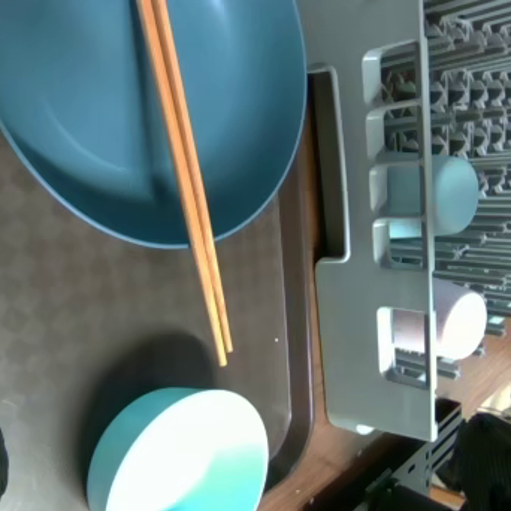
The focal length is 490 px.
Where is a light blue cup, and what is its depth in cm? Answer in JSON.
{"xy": [180, 460], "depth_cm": 33.3}
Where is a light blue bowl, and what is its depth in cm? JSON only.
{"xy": [56, 50], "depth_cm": 25.1}
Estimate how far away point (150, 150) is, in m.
0.29
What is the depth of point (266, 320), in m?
0.38
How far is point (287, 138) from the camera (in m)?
0.31
